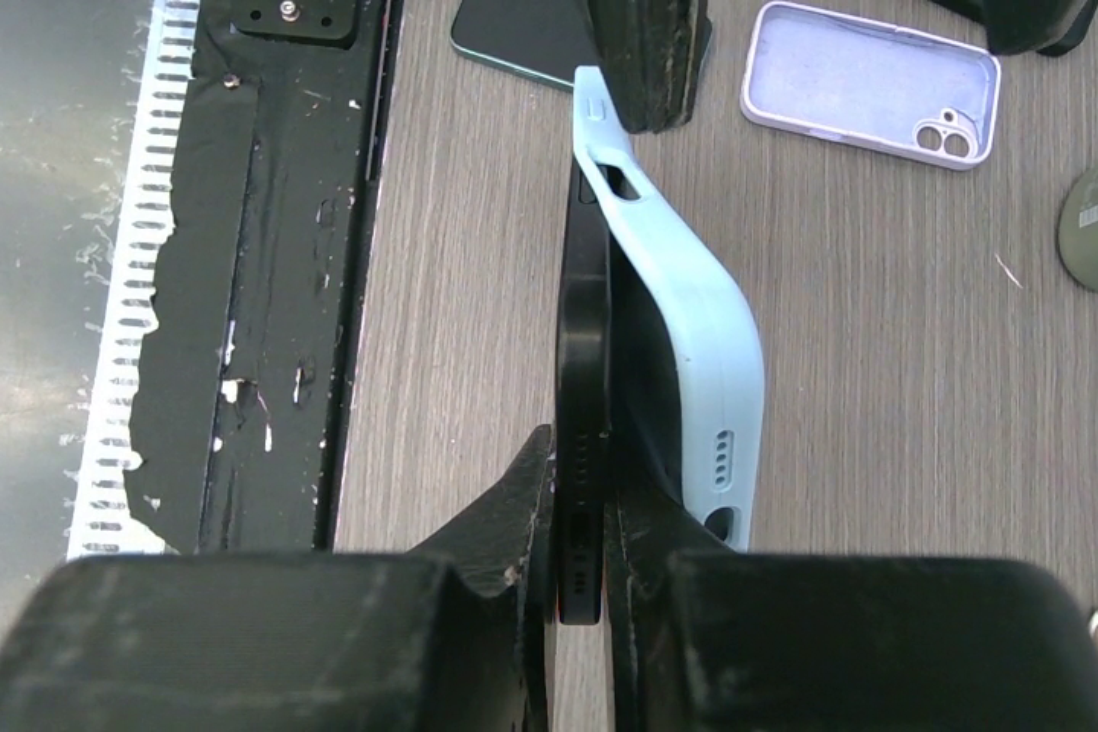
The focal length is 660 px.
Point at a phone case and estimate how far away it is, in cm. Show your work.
Position in the image: (880, 87)
Edges: (747, 56), (997, 114)
Apparent span = √((997 − 747)² + (114 − 56)²) = 257 px
True span ≈ 15.6 cm
Distance from the camera = focal length × true span / apparent span = 660 × 15.6 / 257 = 40.1 cm
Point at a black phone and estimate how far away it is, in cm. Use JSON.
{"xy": [526, 37], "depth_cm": 38.4}
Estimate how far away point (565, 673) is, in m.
0.356
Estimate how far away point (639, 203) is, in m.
0.111
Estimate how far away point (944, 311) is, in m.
0.386
